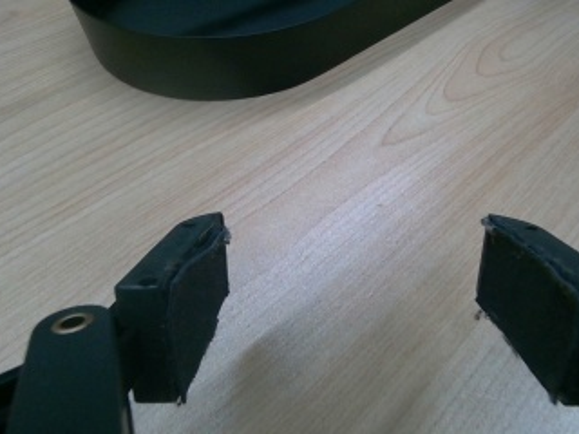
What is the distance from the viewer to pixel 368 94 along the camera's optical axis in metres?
0.18

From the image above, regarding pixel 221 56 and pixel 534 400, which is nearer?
pixel 534 400

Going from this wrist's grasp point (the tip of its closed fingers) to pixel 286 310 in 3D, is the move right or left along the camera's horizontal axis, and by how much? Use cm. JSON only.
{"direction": "left", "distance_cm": 1.8}

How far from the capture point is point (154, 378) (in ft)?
0.24

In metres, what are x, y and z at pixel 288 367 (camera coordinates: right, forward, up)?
(0.000, 0.113, -0.043)

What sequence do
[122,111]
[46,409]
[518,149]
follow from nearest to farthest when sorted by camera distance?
[46,409] < [518,149] < [122,111]

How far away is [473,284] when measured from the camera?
0.410 feet

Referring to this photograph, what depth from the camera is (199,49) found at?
16.6 centimetres

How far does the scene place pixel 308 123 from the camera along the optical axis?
6.84 inches

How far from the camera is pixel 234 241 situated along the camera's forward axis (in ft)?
0.46

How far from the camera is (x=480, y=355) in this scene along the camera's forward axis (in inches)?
4.40

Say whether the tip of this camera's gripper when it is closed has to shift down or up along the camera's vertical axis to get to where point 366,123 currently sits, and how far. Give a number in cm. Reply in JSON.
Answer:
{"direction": "up", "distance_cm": 4.9}

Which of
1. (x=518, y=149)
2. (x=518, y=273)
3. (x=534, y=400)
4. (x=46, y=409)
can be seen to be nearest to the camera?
(x=46, y=409)

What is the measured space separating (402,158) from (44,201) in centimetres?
14.0

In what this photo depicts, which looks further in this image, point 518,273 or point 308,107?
point 308,107

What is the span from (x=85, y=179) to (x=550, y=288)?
15.8cm

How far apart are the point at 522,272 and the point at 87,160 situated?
0.527 feet

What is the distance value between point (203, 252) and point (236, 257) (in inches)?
2.00

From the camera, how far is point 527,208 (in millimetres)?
142

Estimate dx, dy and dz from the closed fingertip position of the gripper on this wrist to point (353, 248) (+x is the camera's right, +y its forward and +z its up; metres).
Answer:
(0.005, 0.023, -0.003)

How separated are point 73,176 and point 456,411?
15.8 cm

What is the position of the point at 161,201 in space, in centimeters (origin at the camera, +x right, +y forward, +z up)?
(-4.7, 15.1, 0.6)

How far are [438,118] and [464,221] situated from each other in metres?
0.06

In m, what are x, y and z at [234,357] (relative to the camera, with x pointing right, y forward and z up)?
(-0.016, 0.116, -0.041)

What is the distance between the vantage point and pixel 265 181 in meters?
0.15

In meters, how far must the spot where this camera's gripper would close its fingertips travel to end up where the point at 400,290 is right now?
0.03
